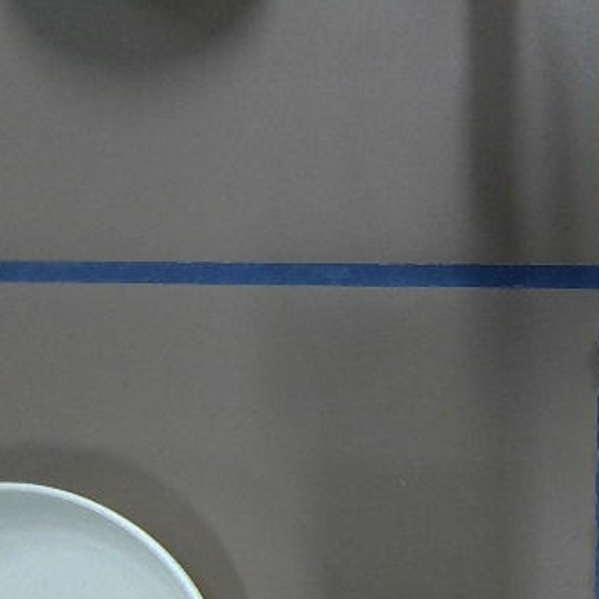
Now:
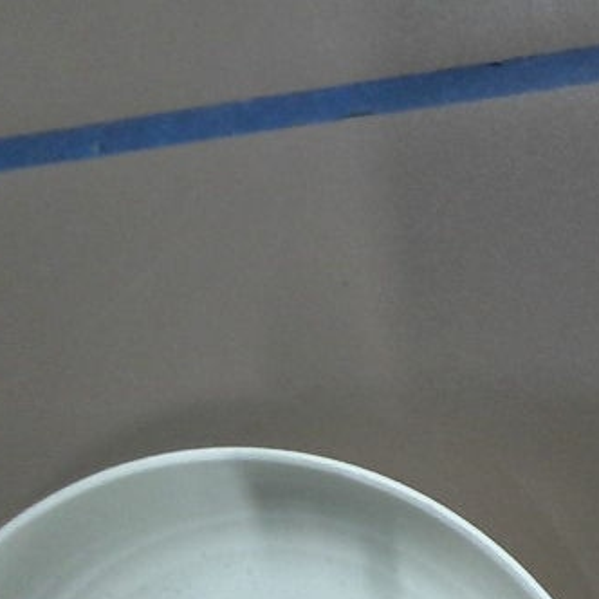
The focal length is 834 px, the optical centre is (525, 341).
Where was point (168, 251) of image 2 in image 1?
[21, 350]
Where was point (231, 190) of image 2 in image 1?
[62, 318]
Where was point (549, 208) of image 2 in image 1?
[247, 358]
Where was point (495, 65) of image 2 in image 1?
[226, 266]
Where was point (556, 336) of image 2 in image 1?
[241, 435]
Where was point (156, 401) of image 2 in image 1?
[5, 439]
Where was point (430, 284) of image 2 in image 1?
[172, 393]
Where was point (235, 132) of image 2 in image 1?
[68, 282]
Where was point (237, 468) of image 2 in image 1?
[38, 492]
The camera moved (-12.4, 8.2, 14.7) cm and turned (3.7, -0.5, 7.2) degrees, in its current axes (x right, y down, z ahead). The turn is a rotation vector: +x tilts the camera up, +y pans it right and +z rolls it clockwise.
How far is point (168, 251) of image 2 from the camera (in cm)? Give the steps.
Same point in image 1: (21, 350)
Lens distortion: small
Without the rotation = (21, 350) rotated by (-3.7, 0.5, -7.2) degrees = (37, 466)
Shift in y = 466 - 251 = 215 px
Pixels from centre = 466 - 341 = 125 px
Depth = (focal length * move down - pixels from centre * move ahead) / shift = (834 * 8.2 - 125 * 14.7) / 215 = (6838.8 - 1837.5) / 215 = 5001.3 / 215 = 23.3 cm
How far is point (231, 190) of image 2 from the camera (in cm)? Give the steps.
Same point in image 1: (62, 318)
Lens distortion: small
Without the rotation = (62, 318) rotated by (-3.7, 0.5, -7.2) degrees = (74, 429)
Shift in y = 429 - 190 = 239 px
Pixels from centre = 429 - 341 = 88 px
Depth = (focal length * move down - pixels from centre * move ahead) / shift = (834 * 8.2 - 88 * 14.7) / 239 = (6838.8 - 1293.6) / 239 = 5545.2 / 239 = 23.2 cm
